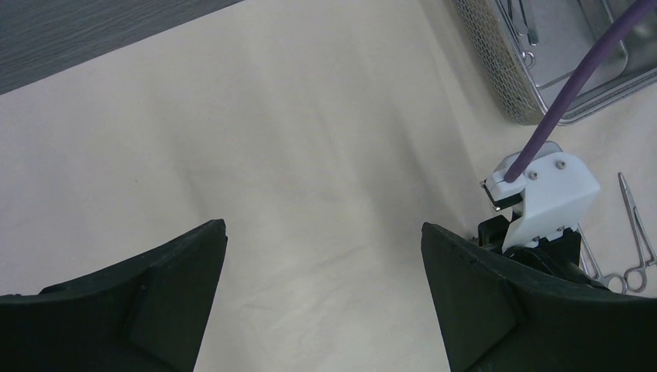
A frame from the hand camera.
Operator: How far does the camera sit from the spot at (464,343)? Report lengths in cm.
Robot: About 10.4 centimeters
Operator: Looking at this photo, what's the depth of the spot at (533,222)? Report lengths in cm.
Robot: About 22.1 centimeters
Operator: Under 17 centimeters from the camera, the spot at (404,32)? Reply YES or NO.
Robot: NO
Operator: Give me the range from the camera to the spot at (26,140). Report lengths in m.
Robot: About 0.353 meters
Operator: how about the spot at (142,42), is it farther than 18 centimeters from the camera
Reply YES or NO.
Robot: YES
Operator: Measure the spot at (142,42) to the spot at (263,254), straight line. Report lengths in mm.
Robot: About 263 millimeters
